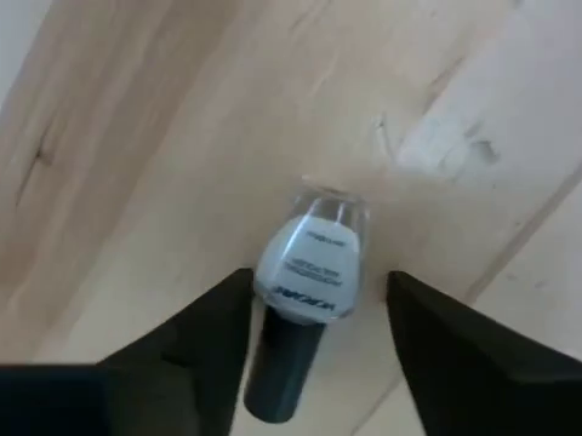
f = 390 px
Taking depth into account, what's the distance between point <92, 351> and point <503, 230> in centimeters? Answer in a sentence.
Going straight from point <92, 351> to point <503, 230> covers 12.2 cm.

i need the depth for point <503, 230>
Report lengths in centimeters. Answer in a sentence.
From the viewpoint of this photo, point <503, 230> is 10.5 cm away.

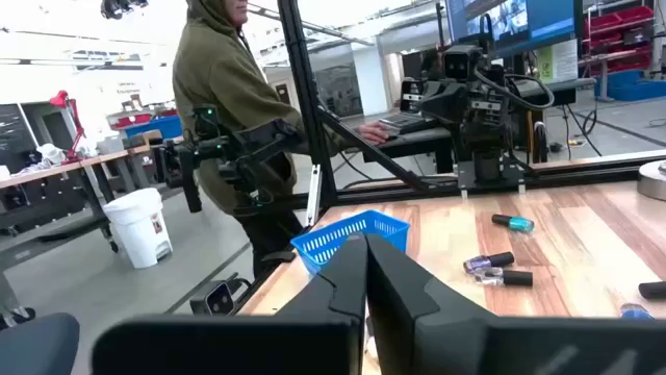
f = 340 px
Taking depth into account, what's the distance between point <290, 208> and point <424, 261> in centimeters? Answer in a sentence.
Going straight from point <290, 208> to point <424, 261> covers 46.4 cm.

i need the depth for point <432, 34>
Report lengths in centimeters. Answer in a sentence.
From the viewpoint of this photo, point <432, 34> is 458.0 cm away.

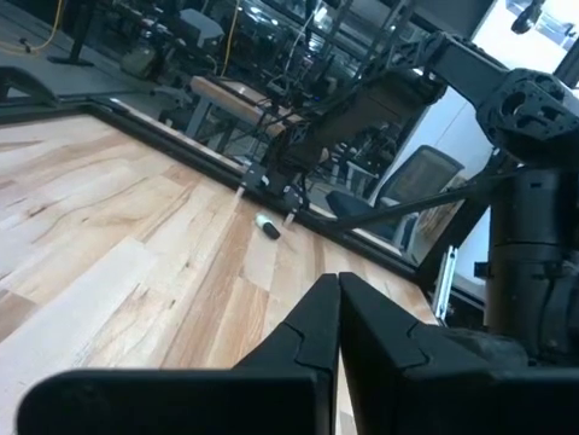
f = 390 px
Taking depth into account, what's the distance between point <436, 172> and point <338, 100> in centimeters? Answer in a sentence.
Going straight from point <436, 172> to point <338, 100> covers 235.0 cm.

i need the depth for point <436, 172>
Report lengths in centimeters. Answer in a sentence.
From the viewpoint of this photo, point <436, 172> is 272.1 cm away.

